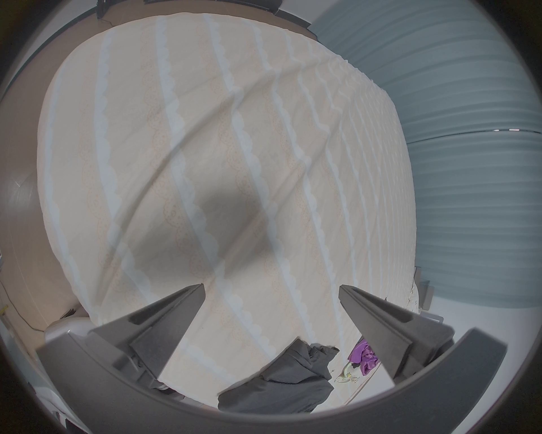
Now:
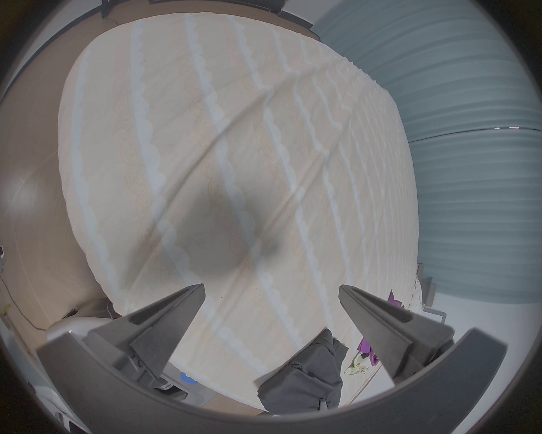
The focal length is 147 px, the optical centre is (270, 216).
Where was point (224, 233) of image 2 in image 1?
[184, 256]
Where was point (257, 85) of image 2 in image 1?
[227, 87]
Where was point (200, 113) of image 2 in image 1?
[158, 126]
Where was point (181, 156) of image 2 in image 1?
[137, 177]
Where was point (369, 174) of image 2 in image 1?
[361, 180]
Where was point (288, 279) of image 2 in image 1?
[260, 300]
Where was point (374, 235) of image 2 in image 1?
[366, 246]
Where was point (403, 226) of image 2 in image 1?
[399, 232]
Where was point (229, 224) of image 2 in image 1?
[189, 246]
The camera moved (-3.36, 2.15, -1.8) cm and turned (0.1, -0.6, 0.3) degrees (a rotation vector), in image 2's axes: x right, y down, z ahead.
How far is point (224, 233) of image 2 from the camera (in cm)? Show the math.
Same point in image 1: (184, 256)
Lens distortion: too large to triangulate
Depth ≈ 14.2 cm
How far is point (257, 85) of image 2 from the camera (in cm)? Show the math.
Same point in image 1: (227, 87)
Lens distortion: too large to triangulate
Depth ≈ 15.7 cm
